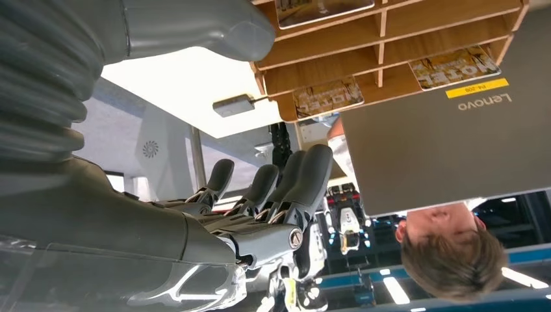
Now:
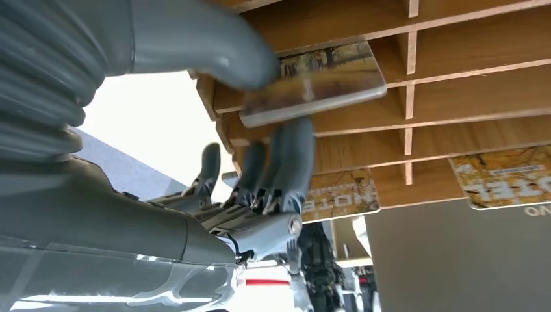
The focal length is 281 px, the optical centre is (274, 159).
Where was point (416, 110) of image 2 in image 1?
[387, 30]
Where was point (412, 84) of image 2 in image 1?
[386, 10]
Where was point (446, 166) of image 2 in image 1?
[405, 70]
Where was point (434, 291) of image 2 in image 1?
[396, 168]
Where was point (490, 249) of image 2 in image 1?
[434, 134]
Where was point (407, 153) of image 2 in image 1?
[380, 62]
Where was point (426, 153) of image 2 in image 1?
[392, 61]
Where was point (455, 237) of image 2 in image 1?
[411, 130]
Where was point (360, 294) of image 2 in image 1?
[328, 212]
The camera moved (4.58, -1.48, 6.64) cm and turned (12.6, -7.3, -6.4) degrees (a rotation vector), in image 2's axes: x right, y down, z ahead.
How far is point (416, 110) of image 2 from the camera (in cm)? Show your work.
Match in image 1: (387, 30)
Lens distortion: small
Corrected for the turn = (387, 30) rotated by (-12.6, 7.3, 6.4) degrees = (432, 108)
Shift in x = 432 - 416 = 16 px
Pixels from centre = 432 - 274 = 158 px
Depth = (focal length · move right - pixels from centre · move ahead) / shift = (281 · 4.58 - 158 · 6.64) / 16 = (1286.98 - 1049.12) / 16 = 237.86 / 16 = 14.9 cm
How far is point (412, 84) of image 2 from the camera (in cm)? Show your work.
Match in image 1: (386, 10)
Lens distortion: small
Corrected for the turn = (386, 10) rotated by (-12.6, 7.3, 6.4) degrees = (431, 90)
Shift in x = 431 - 412 = 19 px
Pixels from centre = 431 - 274 = 157 px
Depth = (focal length · move right - pixels from centre · move ahead) / shift = (281 · 4.58 - 157 · 6.64) / 19 = (1286.98 - 1042.48) / 19 = 244.5 / 19 = 12.9 cm
